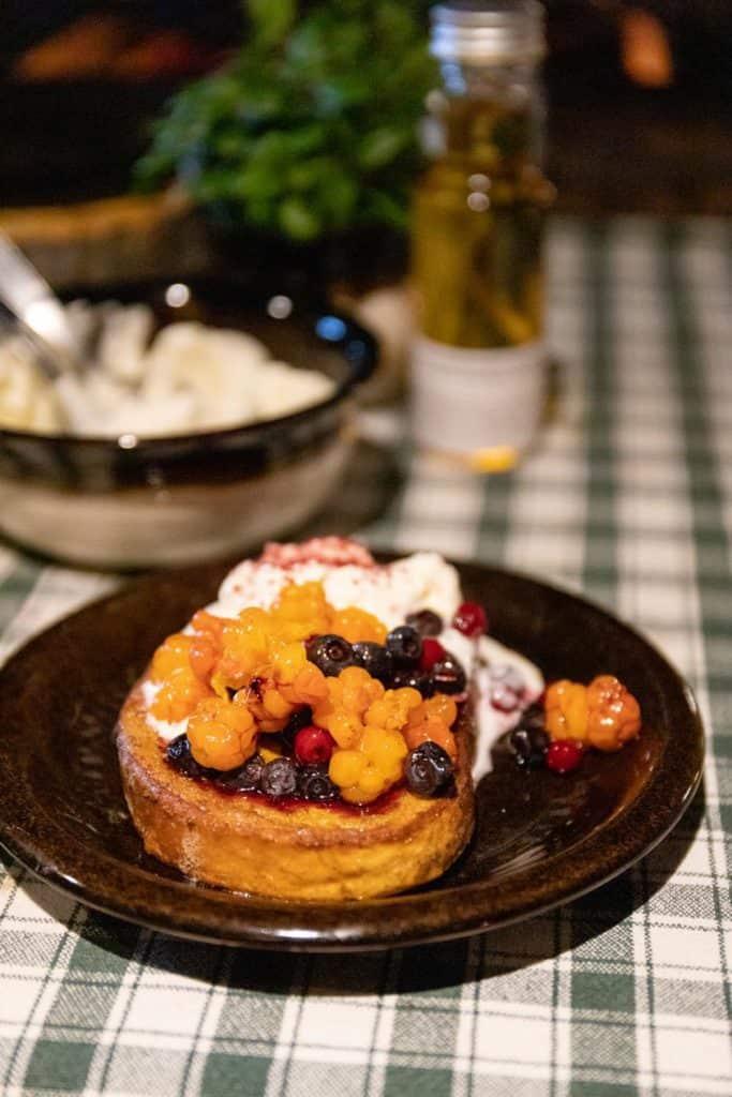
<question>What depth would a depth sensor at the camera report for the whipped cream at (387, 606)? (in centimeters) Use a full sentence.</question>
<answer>In camera coordinates, the whipped cream at (387, 606) has a depth of 57.5 cm.</answer>
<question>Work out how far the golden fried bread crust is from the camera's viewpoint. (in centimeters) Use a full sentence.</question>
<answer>As far as I can tell, the golden fried bread crust is 50.8 cm from the camera.</answer>
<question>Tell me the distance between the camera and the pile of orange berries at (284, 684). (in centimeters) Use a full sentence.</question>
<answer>In this image, the depth of the pile of orange berries at (284, 684) is roughly 51.6 cm.</answer>
